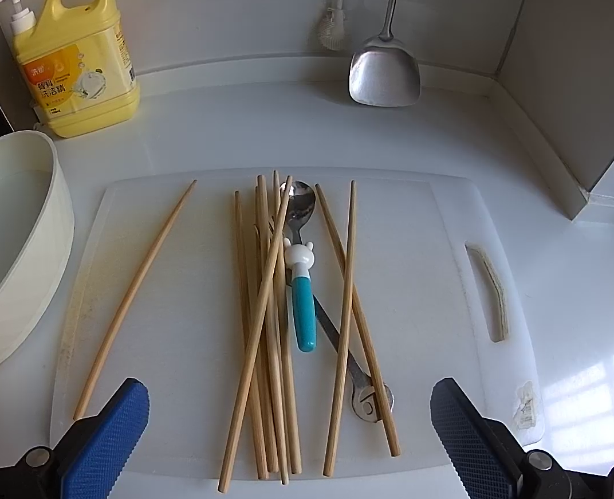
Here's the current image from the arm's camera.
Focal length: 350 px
1. Say the depth of the spot at (141, 34).
Maybe 0.382 m.
2. Give me the depth of the spot at (61, 368).
It's 0.221 m away.
3. Estimate how far from the lens the spot at (46, 345) is.
0.238 m, roughly.
4. Is distance camera to the spot at (471, 100) smaller than 0.23 m? Reply YES or NO.
NO
5. Tell me the distance from the viewpoint to the spot at (362, 83).
Around 0.410 m.
